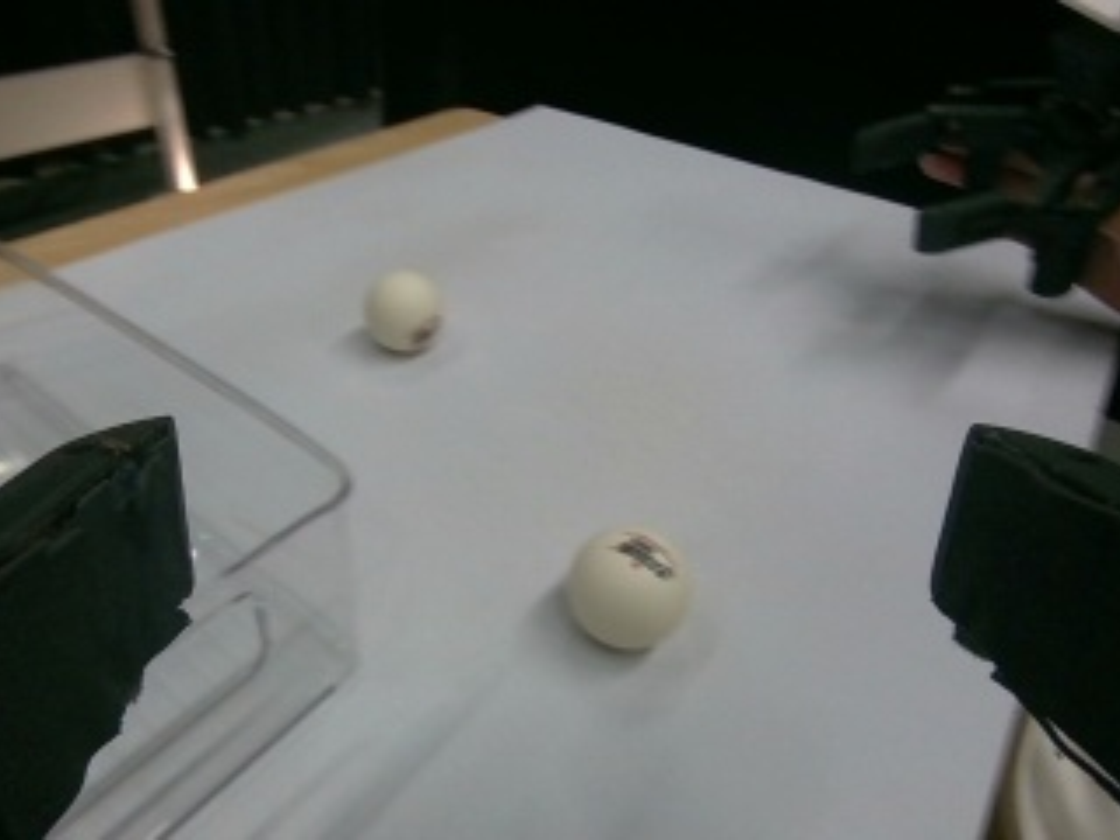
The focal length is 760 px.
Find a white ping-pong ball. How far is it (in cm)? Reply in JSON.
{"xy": [631, 572], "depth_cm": 23.6}
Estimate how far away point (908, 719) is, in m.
0.243
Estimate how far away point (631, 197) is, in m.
0.569
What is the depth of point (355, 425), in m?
0.343
